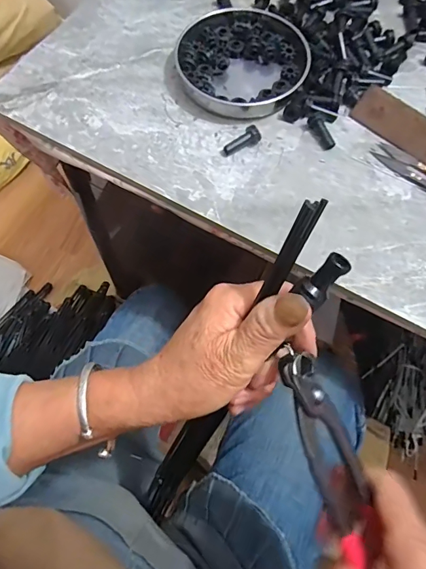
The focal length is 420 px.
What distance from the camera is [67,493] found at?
411 mm

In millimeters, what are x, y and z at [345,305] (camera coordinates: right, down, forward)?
(341, 50, 1105)

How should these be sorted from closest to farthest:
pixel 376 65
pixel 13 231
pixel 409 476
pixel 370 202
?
pixel 370 202 → pixel 376 65 → pixel 409 476 → pixel 13 231

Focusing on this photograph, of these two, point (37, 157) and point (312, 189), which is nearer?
point (312, 189)

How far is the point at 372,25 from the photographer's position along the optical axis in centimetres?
48.4

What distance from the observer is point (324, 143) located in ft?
1.40

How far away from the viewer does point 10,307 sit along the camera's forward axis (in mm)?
1136

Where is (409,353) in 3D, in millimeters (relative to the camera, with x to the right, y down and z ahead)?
(513, 176, 1131)

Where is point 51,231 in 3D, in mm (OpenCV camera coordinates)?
(-500, -167, 1251)

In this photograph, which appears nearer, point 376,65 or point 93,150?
point 93,150

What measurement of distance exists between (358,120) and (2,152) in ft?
3.62

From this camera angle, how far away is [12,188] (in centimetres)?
126.3

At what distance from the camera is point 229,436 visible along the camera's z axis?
50.3cm

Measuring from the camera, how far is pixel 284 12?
1.608ft

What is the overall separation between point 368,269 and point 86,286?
0.89m

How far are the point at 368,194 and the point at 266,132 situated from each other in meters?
0.12

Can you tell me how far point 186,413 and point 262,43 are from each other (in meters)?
0.41

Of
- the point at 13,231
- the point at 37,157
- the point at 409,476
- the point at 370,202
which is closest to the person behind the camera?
the point at 370,202

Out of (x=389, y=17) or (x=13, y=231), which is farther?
(x=13, y=231)

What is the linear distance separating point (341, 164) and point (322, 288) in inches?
9.28

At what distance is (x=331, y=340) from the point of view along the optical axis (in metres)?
1.12

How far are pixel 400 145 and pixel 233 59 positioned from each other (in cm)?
21.4

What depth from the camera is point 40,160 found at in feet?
1.73
